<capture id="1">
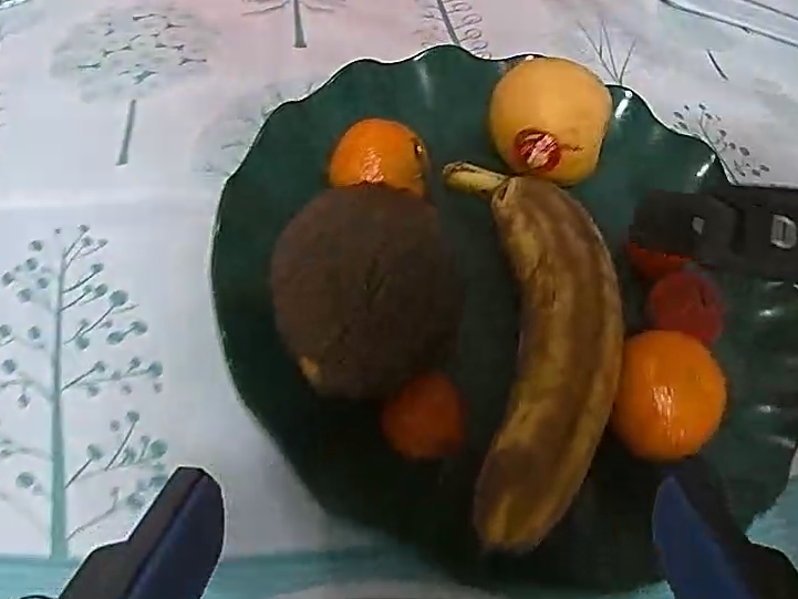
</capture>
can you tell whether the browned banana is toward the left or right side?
right
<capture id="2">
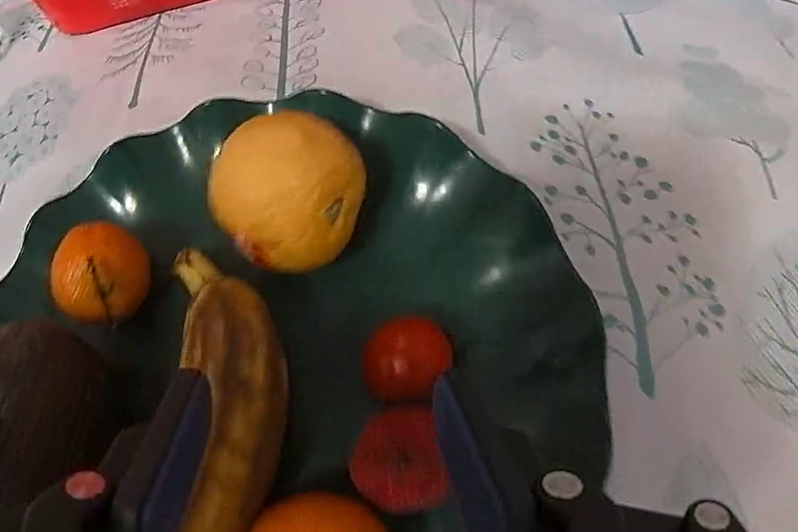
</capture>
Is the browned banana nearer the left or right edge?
left
